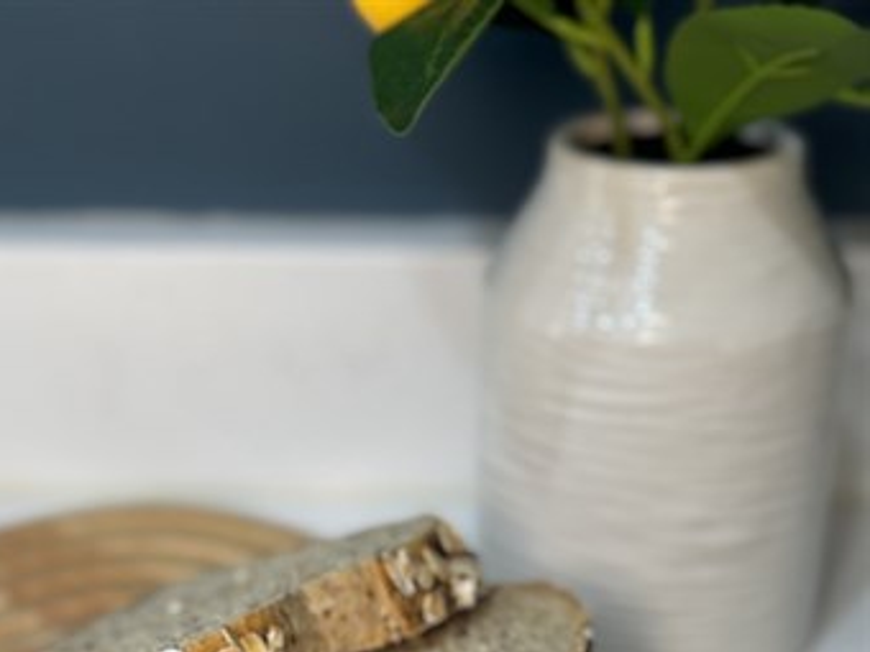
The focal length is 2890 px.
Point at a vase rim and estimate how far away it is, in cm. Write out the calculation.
Pixel: (648, 126)
Edges: (551, 141), (802, 152)
Size in pixels = sqrt((802 - 551)**2 + (152 - 141)**2) = 251 px
True size ~ 6.0 cm
Depth = focal length * true size / size in pixels = 2890 * 6.0 / 251 = 69.1 cm
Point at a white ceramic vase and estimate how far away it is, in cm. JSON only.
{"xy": [666, 407], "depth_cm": 66.9}
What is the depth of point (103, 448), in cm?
80.6
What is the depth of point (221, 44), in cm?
75.5
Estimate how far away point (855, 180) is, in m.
0.764
